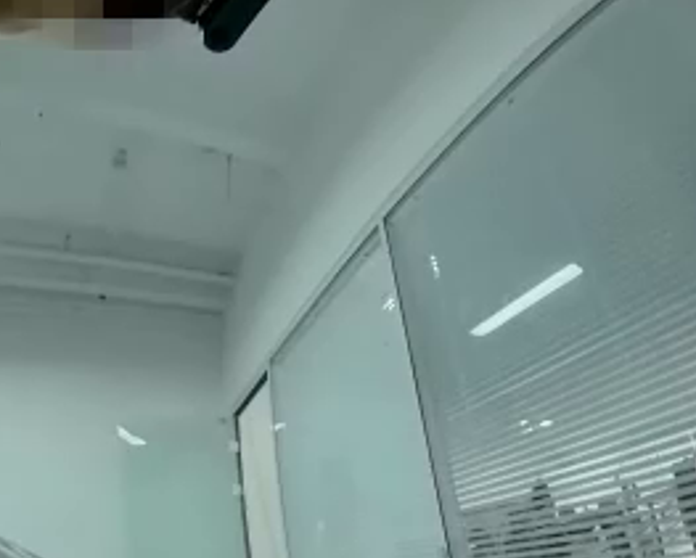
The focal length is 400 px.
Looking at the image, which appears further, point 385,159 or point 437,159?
point 385,159

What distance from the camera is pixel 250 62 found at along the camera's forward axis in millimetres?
2100

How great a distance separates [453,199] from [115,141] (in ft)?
6.942

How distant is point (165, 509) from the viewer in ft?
7.147

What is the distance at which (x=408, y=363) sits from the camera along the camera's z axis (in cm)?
118.6

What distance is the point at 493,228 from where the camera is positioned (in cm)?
103.6

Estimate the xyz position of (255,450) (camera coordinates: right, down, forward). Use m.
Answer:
(-0.595, 1.008, 2.280)

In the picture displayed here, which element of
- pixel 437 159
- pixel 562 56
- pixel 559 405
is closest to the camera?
pixel 559 405

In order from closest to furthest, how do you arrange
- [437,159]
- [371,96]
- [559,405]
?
[559,405] → [437,159] → [371,96]

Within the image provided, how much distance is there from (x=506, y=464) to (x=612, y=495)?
0.874 feet

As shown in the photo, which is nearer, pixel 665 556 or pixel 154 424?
pixel 665 556

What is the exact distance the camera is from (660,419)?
1.767ft

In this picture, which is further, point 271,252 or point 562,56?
point 271,252

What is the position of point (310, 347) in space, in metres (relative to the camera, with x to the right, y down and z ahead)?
(-0.170, 0.302, 1.800)

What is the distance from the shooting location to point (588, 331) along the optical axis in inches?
28.30

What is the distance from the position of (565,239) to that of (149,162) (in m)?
2.445

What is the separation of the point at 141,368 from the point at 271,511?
150.1cm

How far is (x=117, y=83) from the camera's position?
2.069 meters

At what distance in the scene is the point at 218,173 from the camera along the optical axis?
2.621 meters

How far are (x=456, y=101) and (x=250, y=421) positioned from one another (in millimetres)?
2129

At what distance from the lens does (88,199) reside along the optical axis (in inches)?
101.95

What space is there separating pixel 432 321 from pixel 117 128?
7.203 ft

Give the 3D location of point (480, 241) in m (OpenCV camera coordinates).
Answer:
(0.350, -0.110, 1.063)
